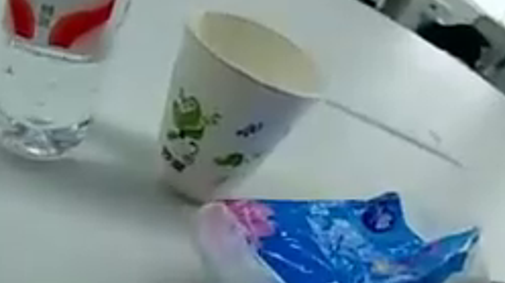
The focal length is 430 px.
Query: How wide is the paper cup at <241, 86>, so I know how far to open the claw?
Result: 0.059 meters.
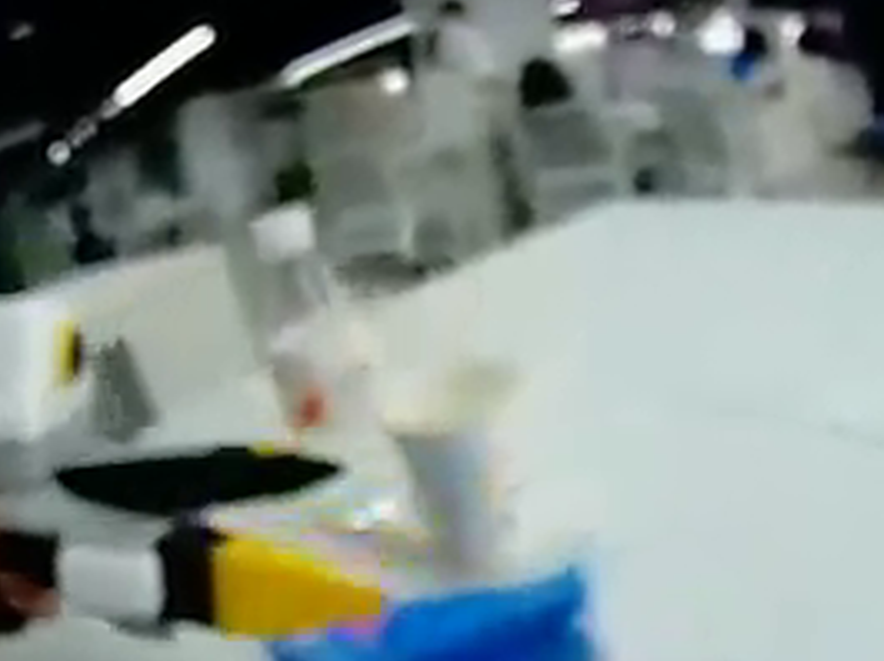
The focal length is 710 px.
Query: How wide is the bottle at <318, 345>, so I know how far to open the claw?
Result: 0.047 meters.
